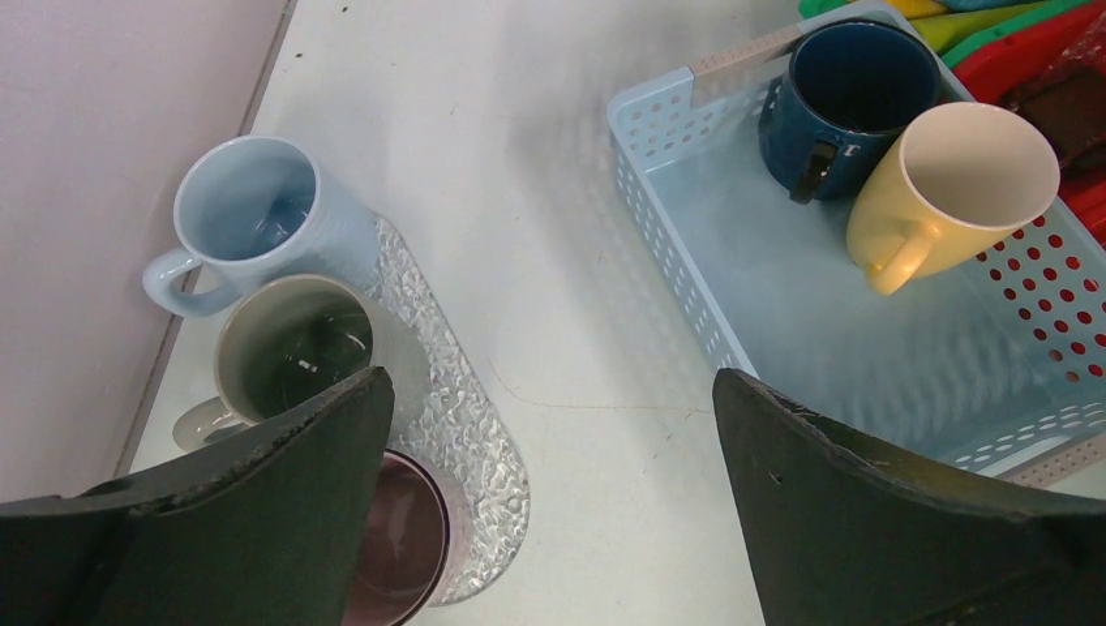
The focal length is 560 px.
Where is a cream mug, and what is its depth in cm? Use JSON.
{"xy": [961, 185], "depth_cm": 33.3}
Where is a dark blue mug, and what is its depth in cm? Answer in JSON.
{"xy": [858, 85], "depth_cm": 38.7}
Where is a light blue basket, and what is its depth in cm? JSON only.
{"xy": [954, 365], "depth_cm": 36.9}
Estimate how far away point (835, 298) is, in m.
0.388
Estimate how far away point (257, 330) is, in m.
0.330
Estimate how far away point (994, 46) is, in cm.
36.0
